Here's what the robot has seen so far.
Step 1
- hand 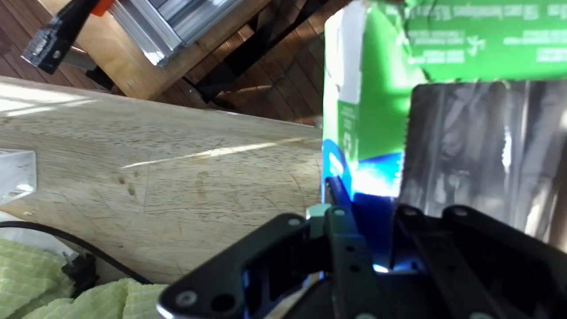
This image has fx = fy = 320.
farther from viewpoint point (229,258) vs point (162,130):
point (162,130)
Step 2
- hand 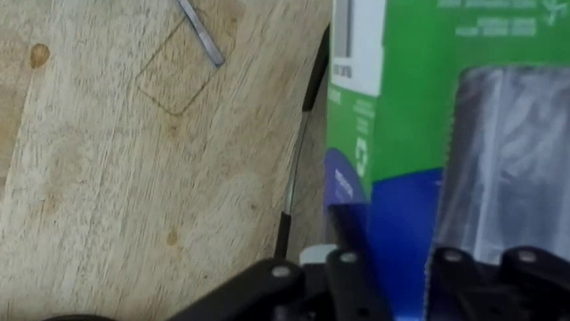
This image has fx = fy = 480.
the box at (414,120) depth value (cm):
11.8
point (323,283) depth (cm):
12.2
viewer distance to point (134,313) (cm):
35.8
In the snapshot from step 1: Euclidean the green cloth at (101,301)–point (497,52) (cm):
35.4
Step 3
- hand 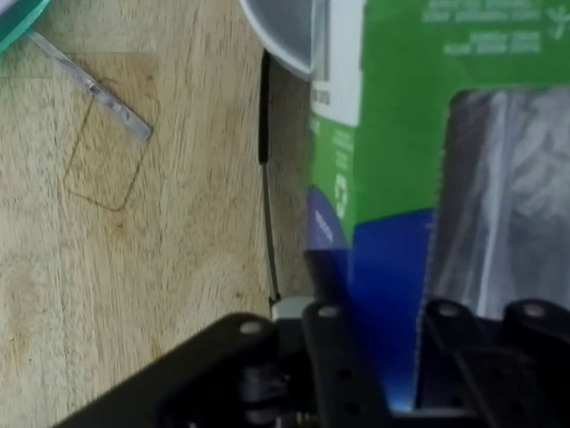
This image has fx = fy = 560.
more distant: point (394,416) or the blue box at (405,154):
blue box at (405,154)
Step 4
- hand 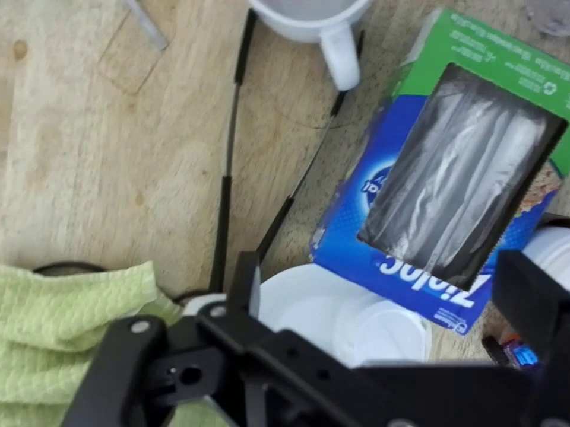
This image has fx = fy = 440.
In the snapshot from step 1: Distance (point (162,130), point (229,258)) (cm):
24.2
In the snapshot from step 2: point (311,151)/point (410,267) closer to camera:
point (410,267)
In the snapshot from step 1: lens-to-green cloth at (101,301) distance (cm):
30.5
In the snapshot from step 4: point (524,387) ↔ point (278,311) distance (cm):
29.8
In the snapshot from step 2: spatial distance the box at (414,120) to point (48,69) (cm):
29.7
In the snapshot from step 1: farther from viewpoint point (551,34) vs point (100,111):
point (100,111)
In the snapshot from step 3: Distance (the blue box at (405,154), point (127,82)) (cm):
23.6
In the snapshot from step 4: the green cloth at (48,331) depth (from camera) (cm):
37.7
